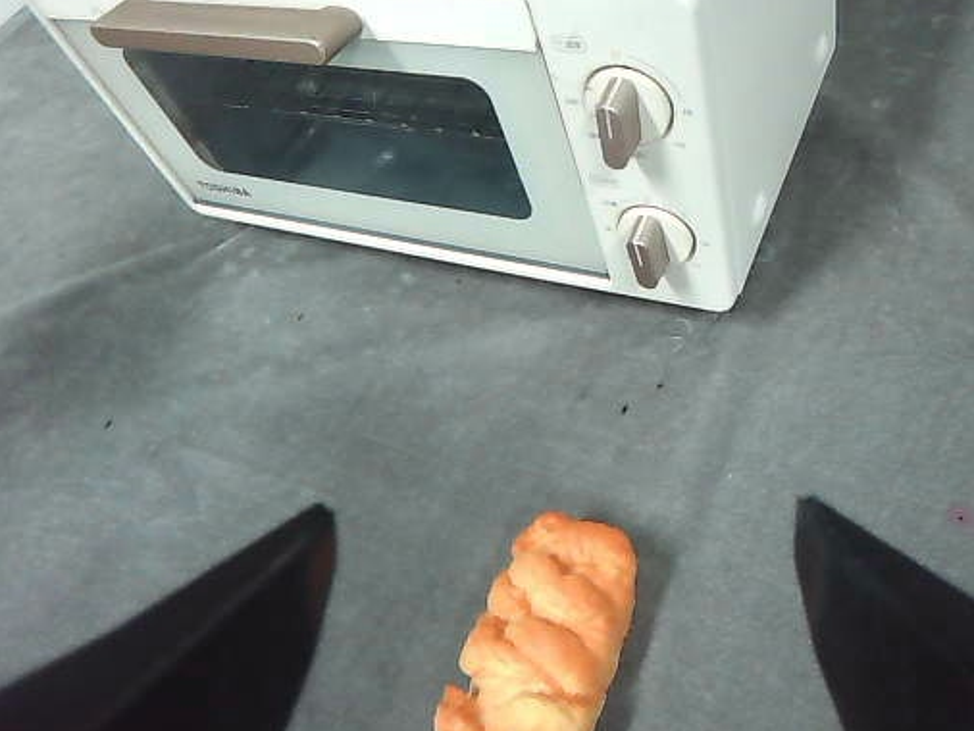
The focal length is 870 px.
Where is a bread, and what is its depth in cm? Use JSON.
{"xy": [538, 641], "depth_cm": 33.3}
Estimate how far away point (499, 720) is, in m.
0.321
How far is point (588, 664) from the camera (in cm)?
33.1
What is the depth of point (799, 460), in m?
0.391
